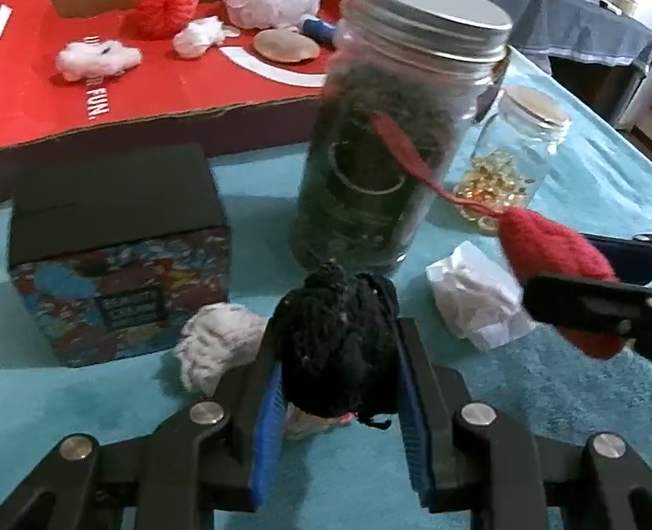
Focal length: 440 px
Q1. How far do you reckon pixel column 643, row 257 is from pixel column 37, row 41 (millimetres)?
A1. About 407 millimetres.

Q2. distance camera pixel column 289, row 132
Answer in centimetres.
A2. About 24.3 centimetres.

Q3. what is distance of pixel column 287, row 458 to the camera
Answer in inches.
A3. About 5.8 inches.

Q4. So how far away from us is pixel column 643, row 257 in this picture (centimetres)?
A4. About 15.2 centimetres.

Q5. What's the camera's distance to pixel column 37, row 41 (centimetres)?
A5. About 25.4 centimetres.

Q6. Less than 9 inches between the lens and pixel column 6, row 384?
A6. Yes.

